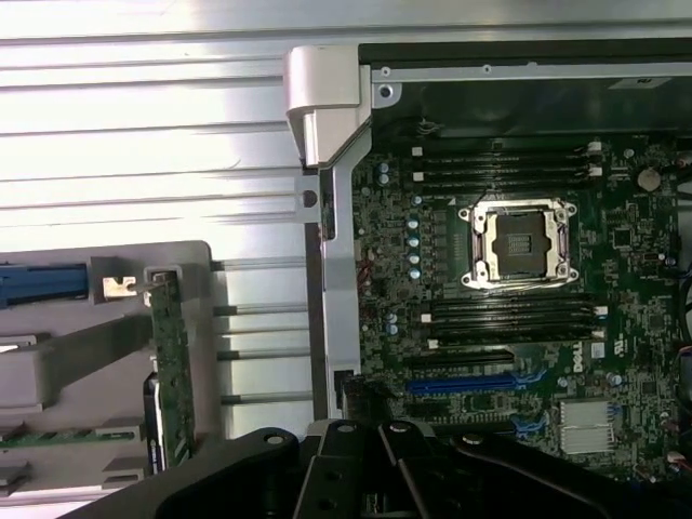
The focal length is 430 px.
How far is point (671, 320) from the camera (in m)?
0.37
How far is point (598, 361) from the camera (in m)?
0.37
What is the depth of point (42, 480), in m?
0.36
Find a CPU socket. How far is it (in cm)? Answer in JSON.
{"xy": [520, 237], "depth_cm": 35.7}
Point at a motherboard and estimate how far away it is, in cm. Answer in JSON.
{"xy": [517, 270], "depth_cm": 35.8}
